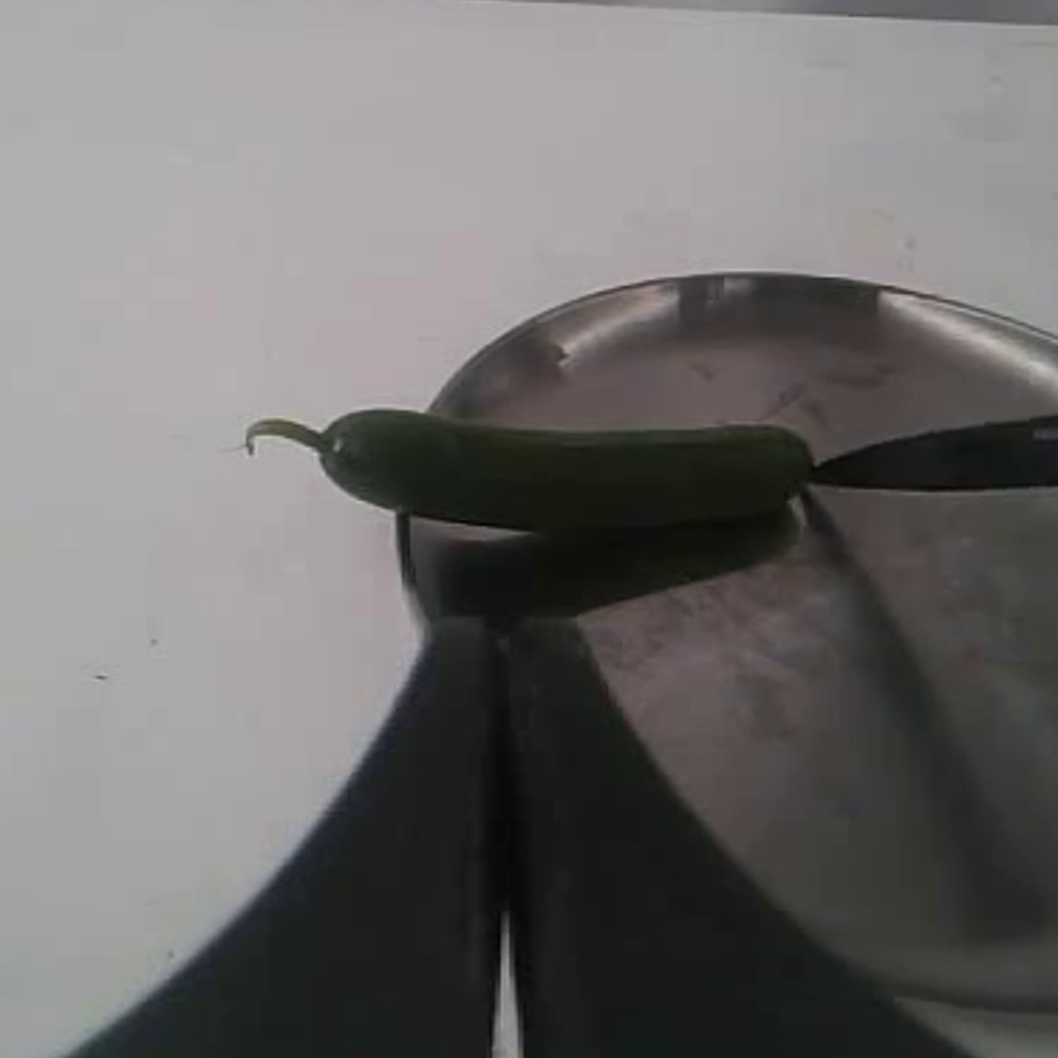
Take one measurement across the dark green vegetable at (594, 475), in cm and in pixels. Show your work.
Real size ~ 13.6 cm
Endpoints: (322, 465), (803, 484)
Size in pixels = sqrt((803 - 322)**2 + (484 - 465)**2) = 481 px
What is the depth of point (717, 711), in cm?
32.8
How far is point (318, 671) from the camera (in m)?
0.333
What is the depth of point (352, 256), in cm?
49.4
